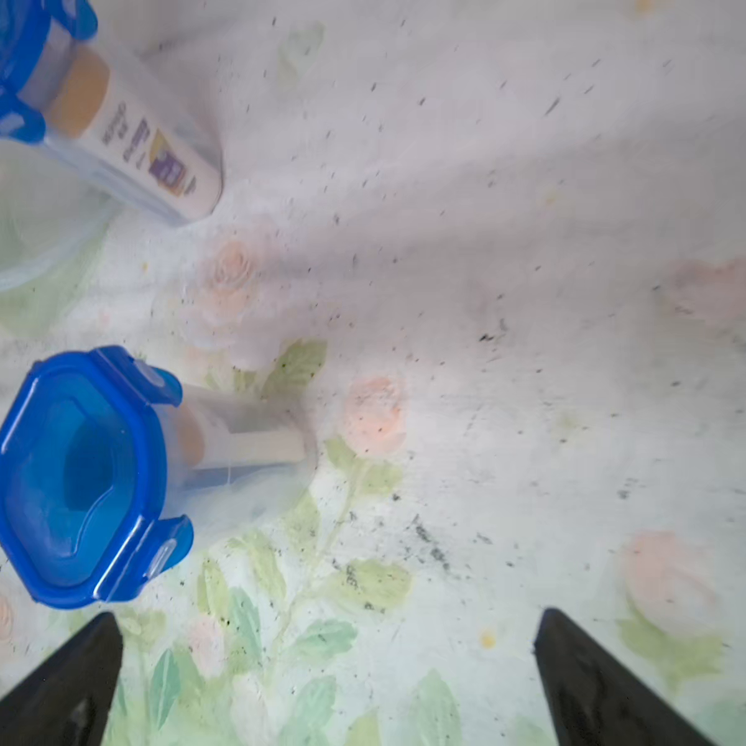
<question>Distance from the end of the fingers to the blue four-tab lid at (78, 467), please.</question>
<answer>4.5 inches.</answer>
